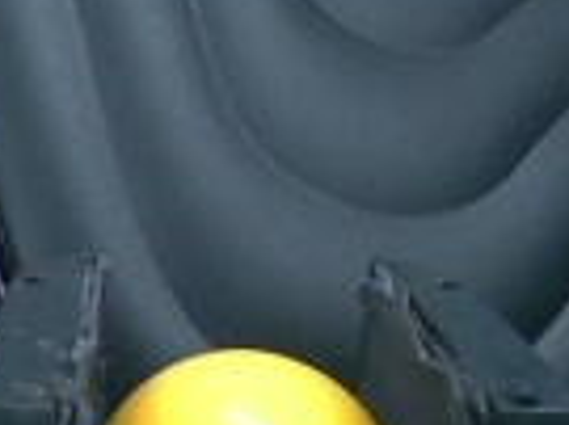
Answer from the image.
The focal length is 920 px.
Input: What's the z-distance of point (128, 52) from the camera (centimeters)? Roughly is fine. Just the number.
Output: 17
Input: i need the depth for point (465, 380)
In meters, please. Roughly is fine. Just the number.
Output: 0.08
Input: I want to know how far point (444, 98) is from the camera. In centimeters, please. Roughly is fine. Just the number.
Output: 18
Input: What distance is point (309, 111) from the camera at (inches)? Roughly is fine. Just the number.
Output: 7
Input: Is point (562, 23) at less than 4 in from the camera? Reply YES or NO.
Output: NO
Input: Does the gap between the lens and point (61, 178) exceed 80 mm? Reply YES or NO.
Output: YES
